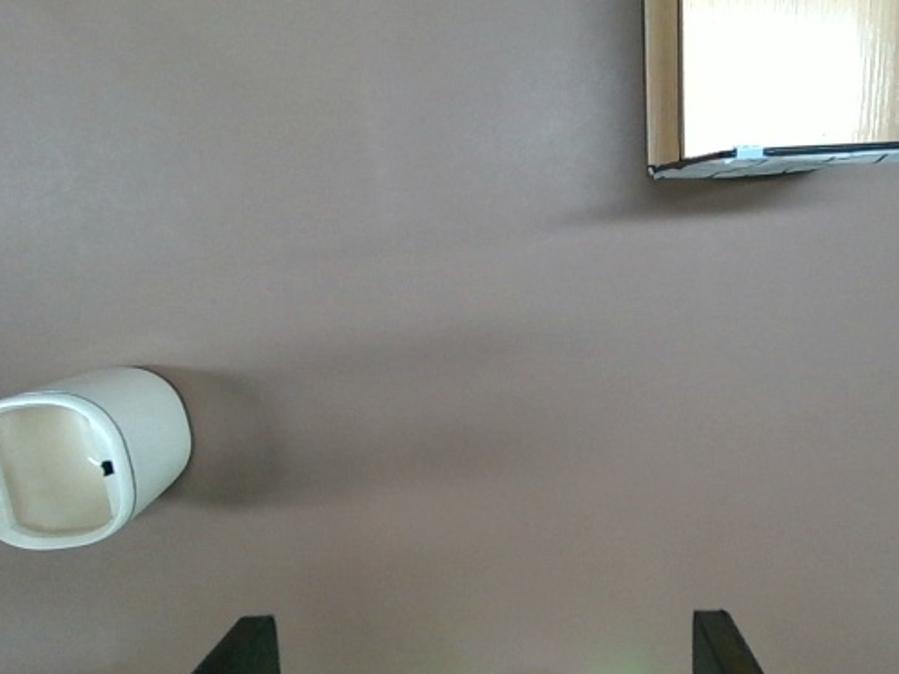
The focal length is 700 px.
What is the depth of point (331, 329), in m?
0.675
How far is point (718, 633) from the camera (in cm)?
12.4
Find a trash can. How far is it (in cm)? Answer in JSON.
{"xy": [53, 464], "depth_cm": 55.9}
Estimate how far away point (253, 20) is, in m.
0.613
